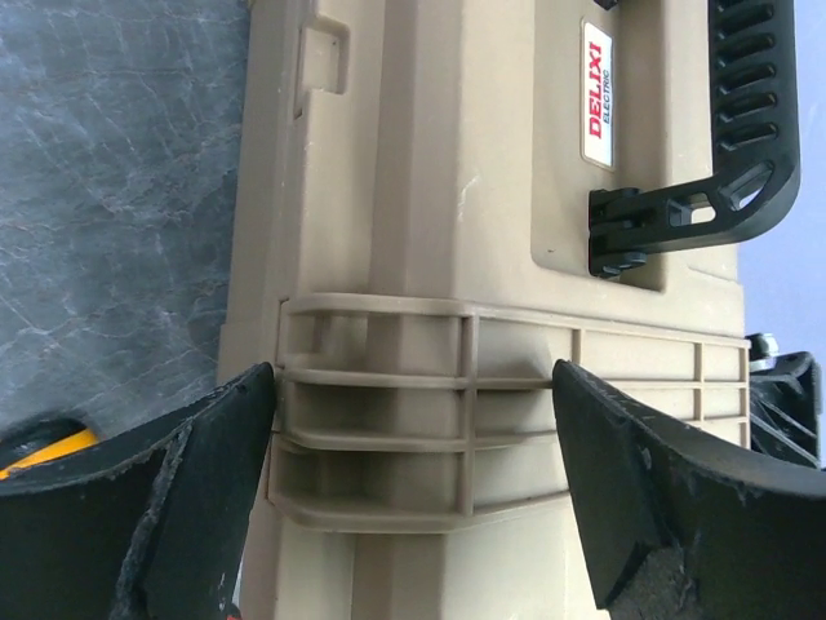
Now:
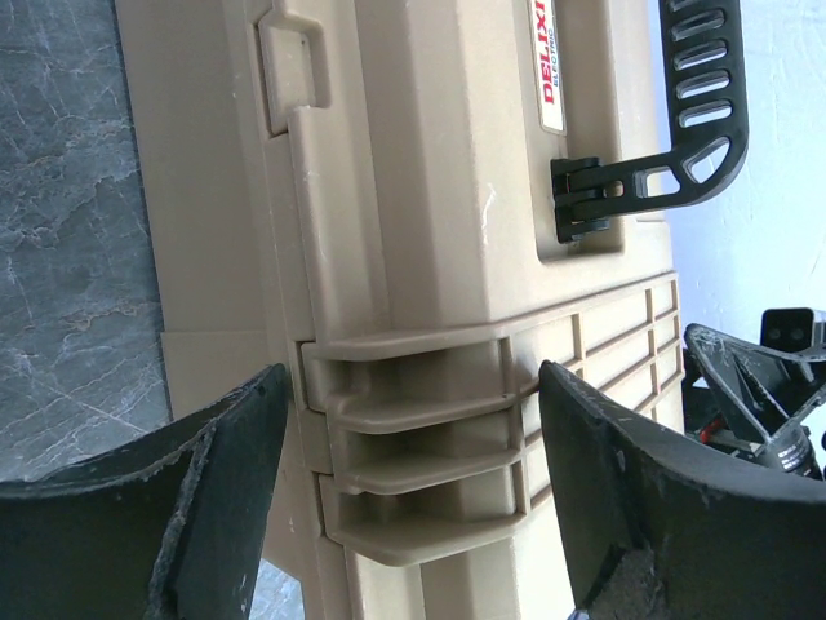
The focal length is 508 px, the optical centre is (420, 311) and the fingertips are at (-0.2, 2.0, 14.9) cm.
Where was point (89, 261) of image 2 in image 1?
[215, 239]
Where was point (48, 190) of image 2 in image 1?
[187, 180]
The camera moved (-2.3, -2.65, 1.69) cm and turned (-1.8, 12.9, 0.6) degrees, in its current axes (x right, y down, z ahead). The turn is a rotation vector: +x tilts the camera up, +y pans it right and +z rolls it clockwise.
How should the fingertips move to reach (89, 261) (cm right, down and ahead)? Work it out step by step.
In image 1: (215, 239)
Lens distortion: small
Corrected for the turn = (215, 239) rotated by (1.8, -12.9, -0.6) degrees = (63, 215)
Disparity in y = 215 - 261 = -46 px
Pixels from centre = 215 - 311 = -96 px
Depth = (focal length * move down - pixels from centre * move ahead) / disparity = (508 * (-2.65) - (-96) * 1.69) / (-46) = (-1346.2 - (-162.24)) / (-46) = -1183.96 / (-46) = 25.7 cm
Right of the camera ≈ -17.0 cm
Down from the camera ≈ -2.6 cm
From the fingertips = (right, down, depth) - fingertips = (-17.0, -2.6, 25.7) - (-0.2, 2.0, 14.9) = (-16.8, -4.6, 10.8) cm
Between the fingers? no
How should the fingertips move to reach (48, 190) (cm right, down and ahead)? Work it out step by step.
In image 1: (187, 180)
Lens distortion: small
Corrected for the turn = (187, 180) rotated by (1.8, -12.9, -0.6) degrees = (25, 146)
Disparity in y = 146 - 190 = -44 px
Pixels from centre = 146 - 311 = -165 px
Depth = (focal length * move down - pixels from centre * move ahead) / disparity = (508 * (-2.65) - (-165) * 1.69) / (-44) = (-1346.2 - (-278.85)) / (-44) = -1067.35 / (-44) = 24.3 cm
Right of the camera ≈ -18.1 cm
Down from the camera ≈ -5.9 cm
From the fingertips = (right, down, depth) - fingertips = (-18.1, -5.9, 24.3) - (-0.2, 2.0, 14.9) = (-17.9, -7.9, 9.4) cm
Between the fingers? no
